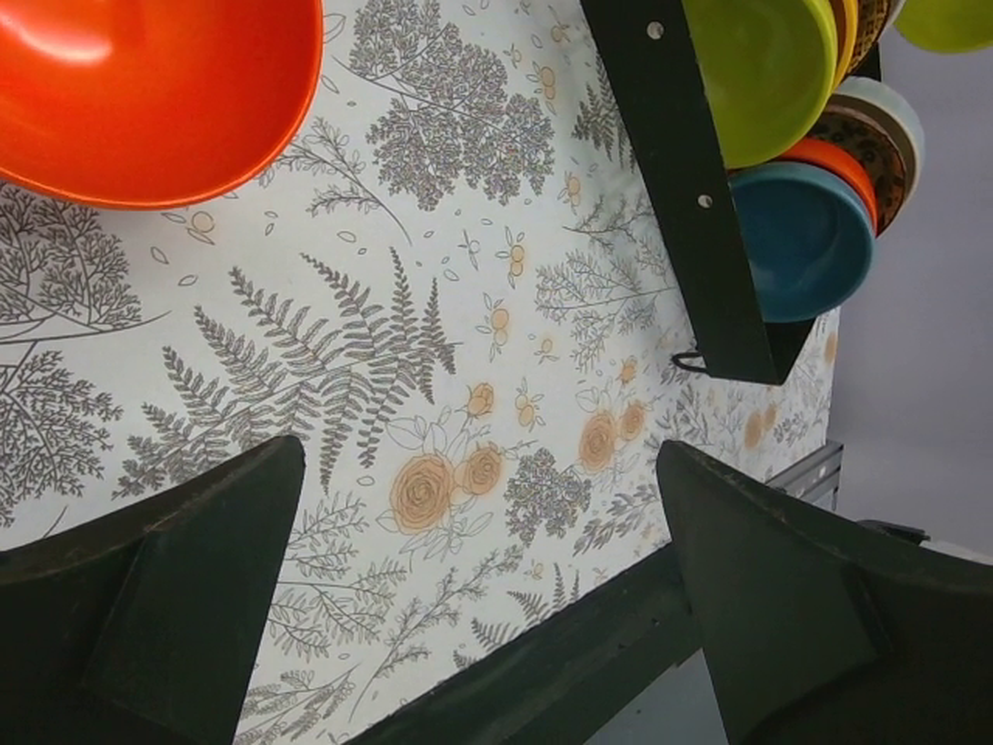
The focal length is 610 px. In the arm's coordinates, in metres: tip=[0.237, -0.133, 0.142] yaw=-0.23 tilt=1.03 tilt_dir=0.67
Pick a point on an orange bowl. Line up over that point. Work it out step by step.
Orange bowl: at (143, 104)
Spot straight below the gripper: (253, 393)
Offset right in the image ≈ -0.042 m
Offset up in the image ≈ 0.092 m
Image right, in the arm's axes = (cos(yaw), sin(yaw)) = (cos(-0.23), sin(-0.23)) = (0.974, -0.228)
Image up, in the arm's axes = (-sin(yaw), cos(yaw)) = (0.228, 0.974)
Move = offset right × image right + offset up × image up = -0.042 × (0.974, -0.228) + 0.092 × (0.228, 0.974) = (-0.020, 0.099) m
Goal = tip + move = (0.237, -0.133) + (-0.020, 0.099) = (0.217, -0.034) m
Distance to move = √((-0.020)² + 0.099²) = 0.101 m
Lined up already (within 0.02 m)? 0.101 ≥ 0.02, so no
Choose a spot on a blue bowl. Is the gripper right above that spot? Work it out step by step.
Blue bowl: at (809, 233)
Spot straight below the gripper: (253, 393)
Offset right in the image ≈ 0.332 m
Offset up in the image ≈ 0.077 m
Image right, in the arm's axes = (cos(yaw), sin(yaw)) = (cos(-0.23), sin(-0.23)) = (0.974, -0.228)
Image up, in the arm's axes = (-sin(yaw), cos(yaw)) = (0.228, 0.974)
Move = offset right × image right + offset up × image up = 0.332 × (0.974, -0.228) + 0.077 × (0.228, 0.974) = (0.341, -0.001) m
Goal = tip + move = (0.237, -0.133) + (0.341, -0.001) = (0.578, -0.134) m
Distance to move = √(0.341² + (-0.001)²) = 0.341 m
Lined up (within 0.02 m)? 0.341 ≥ 0.02, so no
